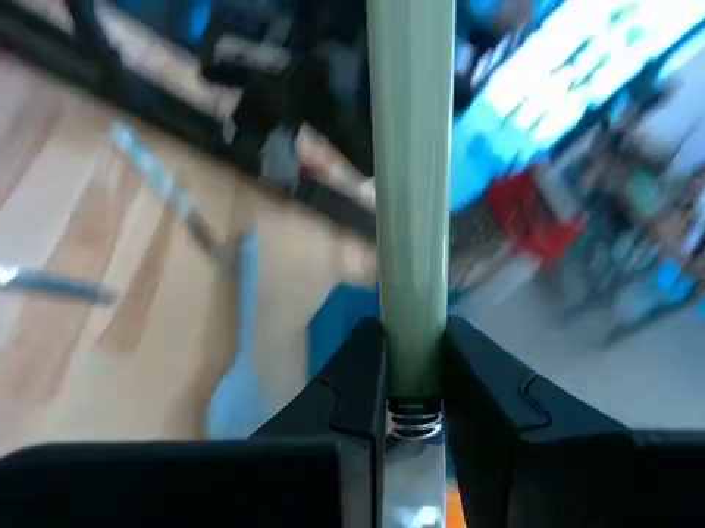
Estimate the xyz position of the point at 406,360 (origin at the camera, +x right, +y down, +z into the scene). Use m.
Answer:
(0.011, 0.019, 0.096)

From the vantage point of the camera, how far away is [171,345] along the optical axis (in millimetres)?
416

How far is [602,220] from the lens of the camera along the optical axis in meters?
3.568

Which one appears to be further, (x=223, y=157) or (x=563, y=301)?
(x=563, y=301)

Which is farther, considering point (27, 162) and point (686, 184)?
point (686, 184)

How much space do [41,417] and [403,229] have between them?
1.113ft

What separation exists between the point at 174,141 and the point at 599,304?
355.1 centimetres

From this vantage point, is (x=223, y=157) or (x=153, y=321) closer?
(x=153, y=321)

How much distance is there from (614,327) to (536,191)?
11.738 ft

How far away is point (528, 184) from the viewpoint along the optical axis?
1.842ft

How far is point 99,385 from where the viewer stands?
0.360 m

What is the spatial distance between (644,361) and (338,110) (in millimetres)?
4141

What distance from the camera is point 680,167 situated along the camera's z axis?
11.457 feet

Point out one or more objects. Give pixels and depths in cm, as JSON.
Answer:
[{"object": "pale green stick", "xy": [411, 176], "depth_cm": 8.3}]

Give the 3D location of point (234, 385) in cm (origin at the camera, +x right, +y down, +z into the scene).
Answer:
(-10.0, 10.3, 41.4)

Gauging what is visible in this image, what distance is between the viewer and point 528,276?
561 mm

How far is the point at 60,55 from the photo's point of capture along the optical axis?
50.9 centimetres

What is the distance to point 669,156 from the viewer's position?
11.431 ft
